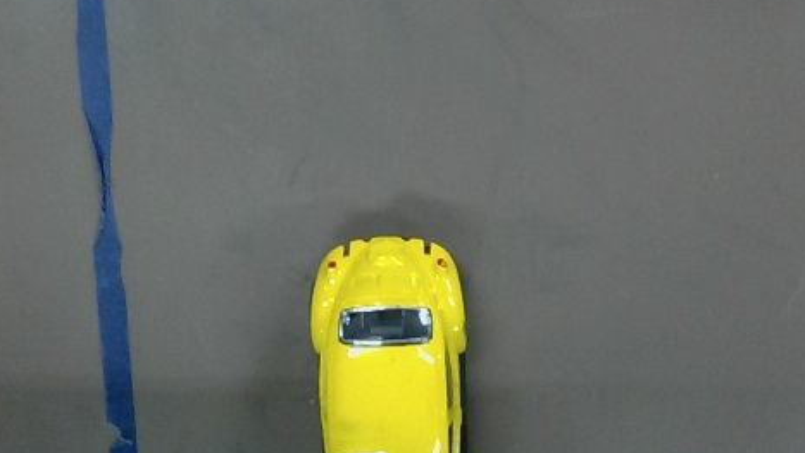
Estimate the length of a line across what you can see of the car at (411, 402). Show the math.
Real size: about 4.2 cm
Opposite edges: (320, 406), (463, 401)
Size in pixels = sqrt((463 - 320)^2 + (406 - 401)^2) = 143 px
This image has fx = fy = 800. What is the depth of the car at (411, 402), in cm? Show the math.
Distance = focal length * real size / size in pixels = 800 * 4.2 / 143 = 23.5 cm
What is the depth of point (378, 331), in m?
0.224
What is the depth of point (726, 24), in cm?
23.5
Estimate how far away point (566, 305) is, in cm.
25.1
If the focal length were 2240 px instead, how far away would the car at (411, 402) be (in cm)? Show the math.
Distance = focal length * real size / size in pixels = 2240 * 4.2 / 143 = 65.8 cm
